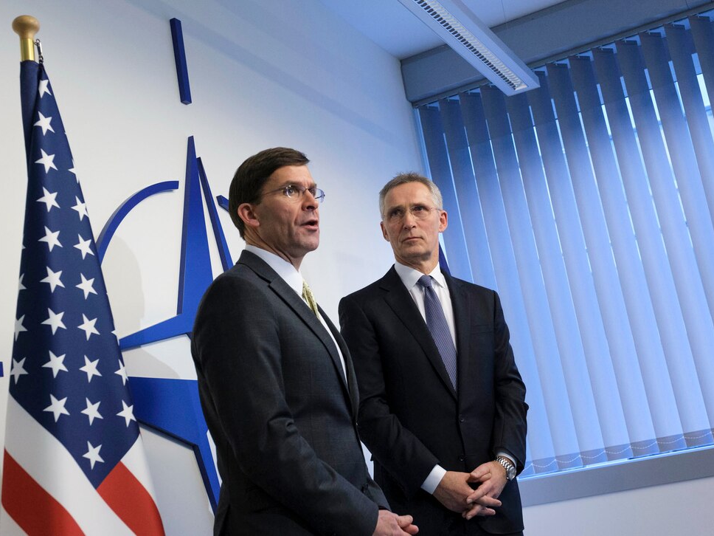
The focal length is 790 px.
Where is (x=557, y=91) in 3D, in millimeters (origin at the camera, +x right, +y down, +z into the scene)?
(1137, -999, 4450)

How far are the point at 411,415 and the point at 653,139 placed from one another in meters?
2.44

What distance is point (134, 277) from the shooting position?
2558 millimetres

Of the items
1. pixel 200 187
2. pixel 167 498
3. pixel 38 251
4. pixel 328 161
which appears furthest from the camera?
pixel 328 161

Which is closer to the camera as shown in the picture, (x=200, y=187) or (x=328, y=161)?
(x=200, y=187)

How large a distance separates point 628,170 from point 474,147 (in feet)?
2.95

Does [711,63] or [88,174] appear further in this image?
[711,63]

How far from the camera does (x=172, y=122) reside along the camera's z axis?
2954mm

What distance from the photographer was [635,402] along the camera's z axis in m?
3.99

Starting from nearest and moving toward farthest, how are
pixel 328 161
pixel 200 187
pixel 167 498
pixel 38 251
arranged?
pixel 38 251 < pixel 167 498 < pixel 200 187 < pixel 328 161

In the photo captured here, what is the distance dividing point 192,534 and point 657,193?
9.48 ft

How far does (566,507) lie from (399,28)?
2.83m

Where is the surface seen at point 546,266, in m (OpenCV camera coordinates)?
(1.04, -0.01, 4.30)

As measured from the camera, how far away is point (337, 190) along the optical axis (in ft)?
12.9

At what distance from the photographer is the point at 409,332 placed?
260 cm

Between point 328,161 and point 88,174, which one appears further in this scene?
point 328,161

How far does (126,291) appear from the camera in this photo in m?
2.50

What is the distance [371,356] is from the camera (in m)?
2.57

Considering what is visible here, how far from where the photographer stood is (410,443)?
240cm

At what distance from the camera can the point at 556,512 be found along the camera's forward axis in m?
4.08

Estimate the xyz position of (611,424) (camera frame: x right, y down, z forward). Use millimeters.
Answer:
(1301, 799, 4021)

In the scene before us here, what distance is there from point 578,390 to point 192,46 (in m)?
2.57

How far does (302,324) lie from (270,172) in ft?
1.43
